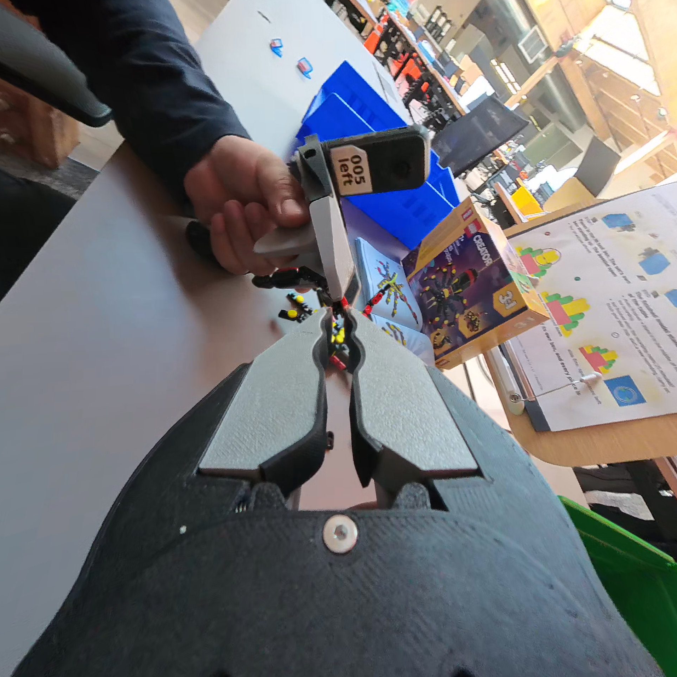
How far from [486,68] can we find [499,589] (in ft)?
22.996

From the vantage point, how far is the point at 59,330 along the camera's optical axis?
16.6 centimetres

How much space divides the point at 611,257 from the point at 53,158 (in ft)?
4.809

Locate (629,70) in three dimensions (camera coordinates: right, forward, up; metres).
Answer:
(4.504, 4.402, 4.146)

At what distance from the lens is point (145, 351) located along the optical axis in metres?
0.188

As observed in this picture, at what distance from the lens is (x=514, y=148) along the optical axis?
472.5 cm

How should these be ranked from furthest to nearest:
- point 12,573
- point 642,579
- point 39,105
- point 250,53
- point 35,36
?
1. point 39,105
2. point 250,53
3. point 642,579
4. point 35,36
5. point 12,573

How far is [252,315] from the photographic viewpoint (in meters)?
0.253

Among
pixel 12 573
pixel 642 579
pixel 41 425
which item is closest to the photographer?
pixel 12 573

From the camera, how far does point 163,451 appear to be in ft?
0.221

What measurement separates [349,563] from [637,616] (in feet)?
1.709

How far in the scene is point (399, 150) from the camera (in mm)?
226

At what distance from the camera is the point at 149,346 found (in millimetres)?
191

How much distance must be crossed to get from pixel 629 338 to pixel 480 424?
38.8 cm

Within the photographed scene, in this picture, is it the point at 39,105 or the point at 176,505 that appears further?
the point at 39,105

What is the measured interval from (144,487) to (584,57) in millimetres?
7932

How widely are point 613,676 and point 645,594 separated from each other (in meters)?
0.498

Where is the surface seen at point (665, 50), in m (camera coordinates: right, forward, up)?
(4.438, 3.868, 3.917)

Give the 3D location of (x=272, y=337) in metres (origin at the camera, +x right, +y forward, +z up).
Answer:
(-0.059, 0.255, 0.001)

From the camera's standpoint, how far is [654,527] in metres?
1.306

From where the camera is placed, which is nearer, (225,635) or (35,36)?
(225,635)

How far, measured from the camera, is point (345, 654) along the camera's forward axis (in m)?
0.038

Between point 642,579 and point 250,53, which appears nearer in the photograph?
point 642,579
